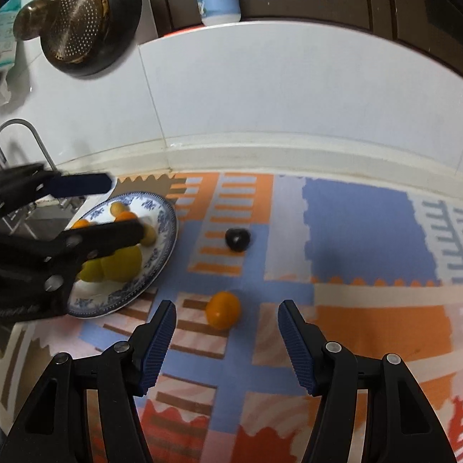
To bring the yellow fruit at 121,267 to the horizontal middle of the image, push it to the right.
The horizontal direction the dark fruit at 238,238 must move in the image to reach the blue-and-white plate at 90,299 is left.
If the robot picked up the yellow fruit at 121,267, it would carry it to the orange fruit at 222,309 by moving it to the right in the frame.
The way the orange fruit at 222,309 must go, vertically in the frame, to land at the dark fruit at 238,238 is up.
